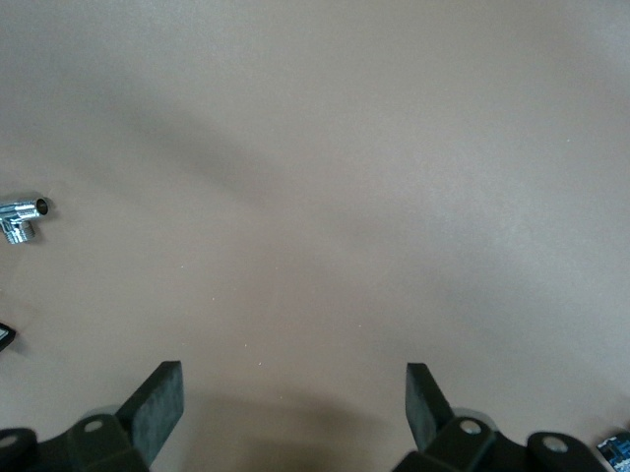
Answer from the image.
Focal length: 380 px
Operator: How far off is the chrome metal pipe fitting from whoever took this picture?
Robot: ~32.1 cm
